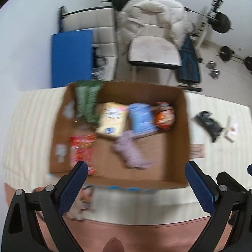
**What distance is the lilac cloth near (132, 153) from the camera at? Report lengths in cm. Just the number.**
32.1

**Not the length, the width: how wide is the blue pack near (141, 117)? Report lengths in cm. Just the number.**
7.1

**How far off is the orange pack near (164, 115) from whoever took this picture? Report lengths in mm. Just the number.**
346

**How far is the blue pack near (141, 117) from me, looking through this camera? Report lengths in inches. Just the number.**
13.6

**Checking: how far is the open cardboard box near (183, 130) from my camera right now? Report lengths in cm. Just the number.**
31.3

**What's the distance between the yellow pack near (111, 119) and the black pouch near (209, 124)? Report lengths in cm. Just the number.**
32.4

